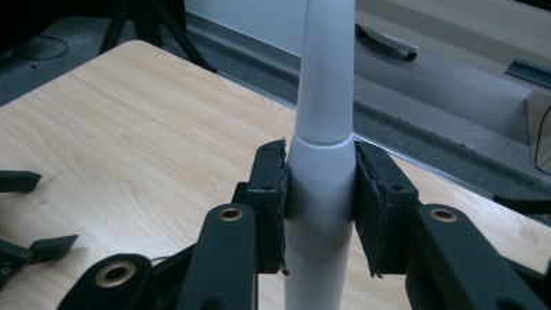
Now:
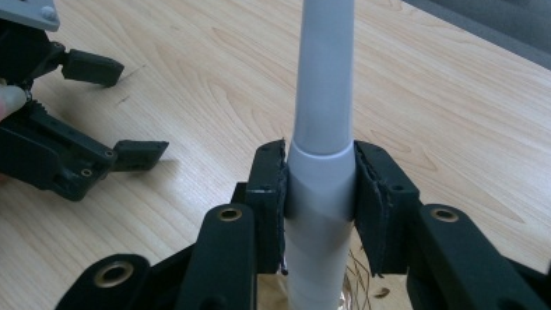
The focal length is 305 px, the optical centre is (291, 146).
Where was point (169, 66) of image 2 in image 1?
[84, 169]
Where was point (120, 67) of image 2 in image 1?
[38, 177]
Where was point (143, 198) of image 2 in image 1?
[56, 283]
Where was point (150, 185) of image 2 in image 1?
[62, 270]
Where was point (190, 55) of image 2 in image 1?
[102, 158]
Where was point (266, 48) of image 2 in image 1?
[164, 148]
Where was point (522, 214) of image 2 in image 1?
hidden
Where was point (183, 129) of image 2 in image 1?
[94, 221]
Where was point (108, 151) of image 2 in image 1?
[24, 251]
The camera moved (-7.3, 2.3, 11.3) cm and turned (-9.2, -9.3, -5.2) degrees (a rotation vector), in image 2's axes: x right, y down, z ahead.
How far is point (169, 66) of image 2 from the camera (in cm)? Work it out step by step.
Match in image 1: (84, 169)
Lens distortion: small
With the camera's turn undone = (84, 169) rotated by (9.2, 9.3, 5.2) degrees = (150, 105)
Disparity in y = 105 - 66 = 39 px
Pixels from centre = 105 - 146 = -41 px
Depth = (focal length × move down - pixels from centre × move ahead) / disparity = (305 × 2.3 - (-41) × 11.3) / 39 = (701.5 - (-463.3)) / 39 = 1164.8 / 39 = 29.9 cm
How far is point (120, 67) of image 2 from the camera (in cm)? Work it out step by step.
Match in image 1: (38, 177)
Lens distortion: small
With the camera's turn undone = (38, 177) rotated by (9.2, 9.3, 5.2) degrees = (112, 109)
Disparity in y = 109 - 67 = 42 px
Pixels from centre = 109 - 146 = -37 px
Depth = (focal length × move down - pixels from centre × move ahead) / disparity = (305 × 2.3 - (-37) × 11.3) / 42 = (701.5 - (-418.1)) / 42 = 1119.6 / 42 = 26.7 cm
